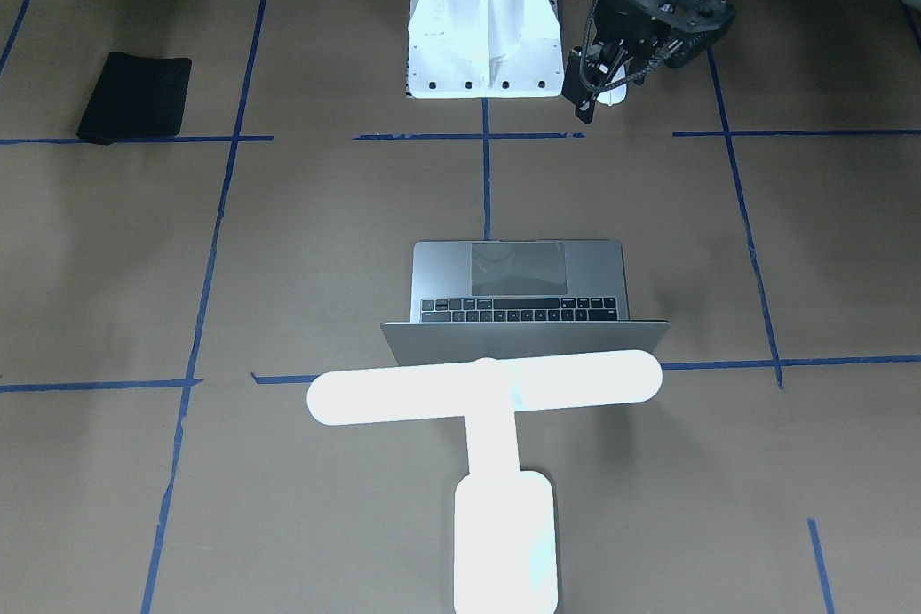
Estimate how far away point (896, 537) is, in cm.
77.3
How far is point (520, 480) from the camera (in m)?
0.441
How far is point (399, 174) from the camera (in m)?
0.967
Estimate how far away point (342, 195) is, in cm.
94.0
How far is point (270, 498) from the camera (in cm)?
75.7
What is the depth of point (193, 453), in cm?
77.8
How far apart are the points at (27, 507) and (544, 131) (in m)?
0.868
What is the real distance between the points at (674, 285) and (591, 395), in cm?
46.5
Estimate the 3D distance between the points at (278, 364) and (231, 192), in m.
0.294
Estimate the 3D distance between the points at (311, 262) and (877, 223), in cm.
87.0
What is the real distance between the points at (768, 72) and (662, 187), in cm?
32.4
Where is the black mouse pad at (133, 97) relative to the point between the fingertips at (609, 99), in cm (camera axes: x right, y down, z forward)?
-73.7, -9.4, 28.1
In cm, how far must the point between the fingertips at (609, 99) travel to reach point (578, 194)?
25.8
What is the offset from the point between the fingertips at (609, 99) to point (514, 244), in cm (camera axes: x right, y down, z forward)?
-11.6, 15.2, 19.6
